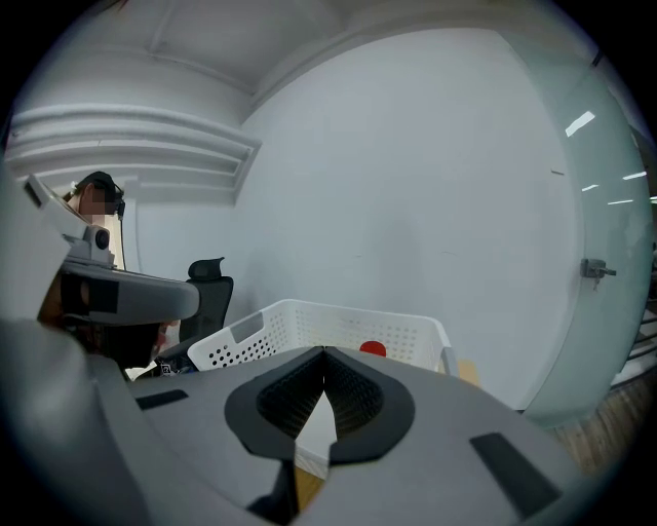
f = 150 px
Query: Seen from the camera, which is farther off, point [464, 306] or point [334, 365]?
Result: Point [464, 306]
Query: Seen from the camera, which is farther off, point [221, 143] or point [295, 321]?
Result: Point [221, 143]
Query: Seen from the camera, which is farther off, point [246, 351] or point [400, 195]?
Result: Point [400, 195]
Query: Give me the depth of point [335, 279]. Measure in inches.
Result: 35.4 inches
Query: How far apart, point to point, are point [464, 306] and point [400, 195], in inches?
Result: 22.9 inches
